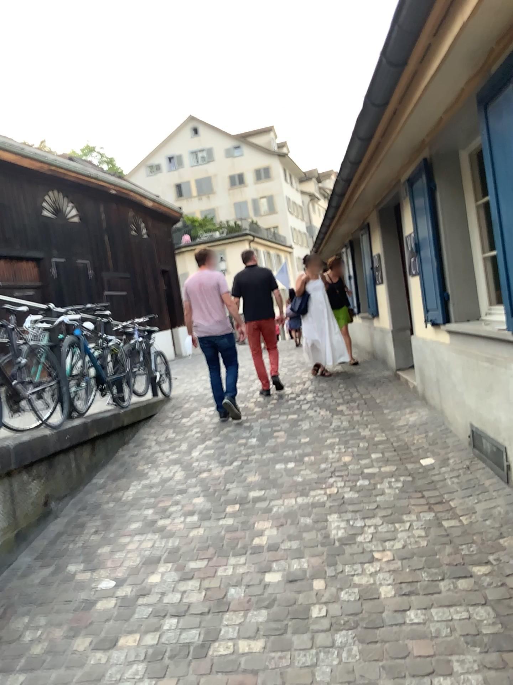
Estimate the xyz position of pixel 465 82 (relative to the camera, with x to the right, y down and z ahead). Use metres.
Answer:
(1.09, -1.35, 3.00)

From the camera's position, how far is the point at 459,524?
308 cm

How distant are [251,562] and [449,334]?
7.07ft

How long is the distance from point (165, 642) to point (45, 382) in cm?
241

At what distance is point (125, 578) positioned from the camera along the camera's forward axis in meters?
3.03

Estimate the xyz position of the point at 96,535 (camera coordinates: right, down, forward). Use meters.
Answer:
(-1.03, 1.24, 3.65)

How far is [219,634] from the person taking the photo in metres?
2.44

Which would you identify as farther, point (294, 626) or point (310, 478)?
point (310, 478)

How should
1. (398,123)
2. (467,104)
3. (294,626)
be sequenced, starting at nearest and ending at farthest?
1. (294,626)
2. (467,104)
3. (398,123)

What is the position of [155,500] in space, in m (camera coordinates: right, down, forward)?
(-0.74, 1.15, 4.10)

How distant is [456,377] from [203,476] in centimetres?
204

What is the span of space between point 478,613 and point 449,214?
2.84 m

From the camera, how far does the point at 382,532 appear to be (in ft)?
10.3

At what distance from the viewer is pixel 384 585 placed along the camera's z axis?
8.59 feet

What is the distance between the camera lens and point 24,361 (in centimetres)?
393

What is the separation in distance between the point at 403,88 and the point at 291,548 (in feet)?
8.68

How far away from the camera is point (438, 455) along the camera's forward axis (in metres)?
4.11

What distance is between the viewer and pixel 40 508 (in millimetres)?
3947

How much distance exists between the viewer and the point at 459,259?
4.18 metres

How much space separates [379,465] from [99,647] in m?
2.32

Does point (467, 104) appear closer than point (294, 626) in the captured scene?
No

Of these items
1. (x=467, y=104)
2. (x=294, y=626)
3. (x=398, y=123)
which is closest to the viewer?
(x=294, y=626)
